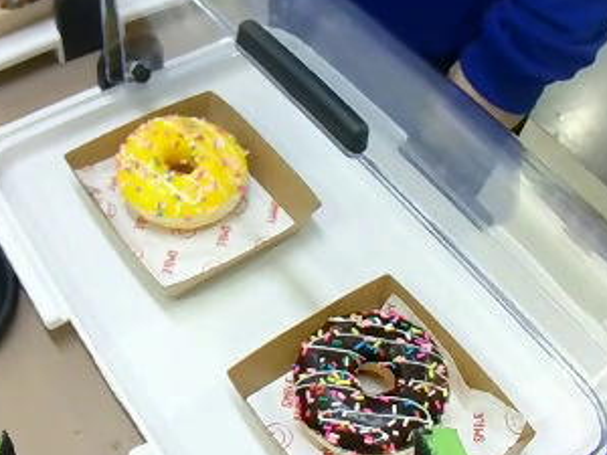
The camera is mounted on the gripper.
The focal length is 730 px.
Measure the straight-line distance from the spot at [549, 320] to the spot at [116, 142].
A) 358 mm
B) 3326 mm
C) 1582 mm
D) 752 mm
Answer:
A
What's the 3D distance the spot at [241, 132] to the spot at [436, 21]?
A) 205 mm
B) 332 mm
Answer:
A
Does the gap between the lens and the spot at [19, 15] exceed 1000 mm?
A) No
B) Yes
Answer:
A
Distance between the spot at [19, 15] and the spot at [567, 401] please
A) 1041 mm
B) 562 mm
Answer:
B
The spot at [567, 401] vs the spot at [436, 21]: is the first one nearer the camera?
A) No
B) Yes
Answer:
B
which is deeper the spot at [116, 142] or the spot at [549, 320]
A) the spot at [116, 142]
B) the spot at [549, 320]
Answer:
A
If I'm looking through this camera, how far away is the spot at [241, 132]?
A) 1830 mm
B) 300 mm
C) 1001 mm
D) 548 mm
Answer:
D
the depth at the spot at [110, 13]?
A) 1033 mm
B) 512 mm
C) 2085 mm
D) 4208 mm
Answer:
B
